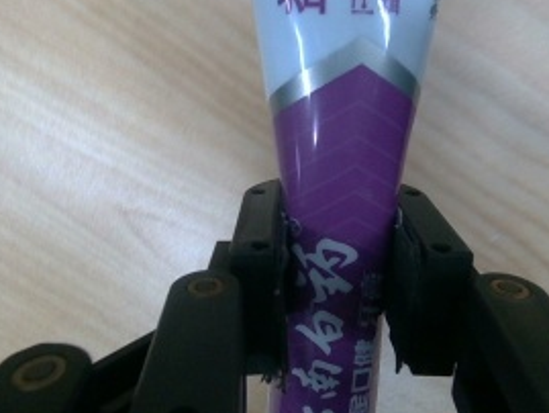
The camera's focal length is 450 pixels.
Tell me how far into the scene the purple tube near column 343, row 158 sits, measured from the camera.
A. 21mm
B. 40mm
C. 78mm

C

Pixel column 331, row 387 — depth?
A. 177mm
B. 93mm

B

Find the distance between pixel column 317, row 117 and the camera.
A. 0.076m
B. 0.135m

A

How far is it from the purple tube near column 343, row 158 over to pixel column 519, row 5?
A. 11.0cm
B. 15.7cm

A

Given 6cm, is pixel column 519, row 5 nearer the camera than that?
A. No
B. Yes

A

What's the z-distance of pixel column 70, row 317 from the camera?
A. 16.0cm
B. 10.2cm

A

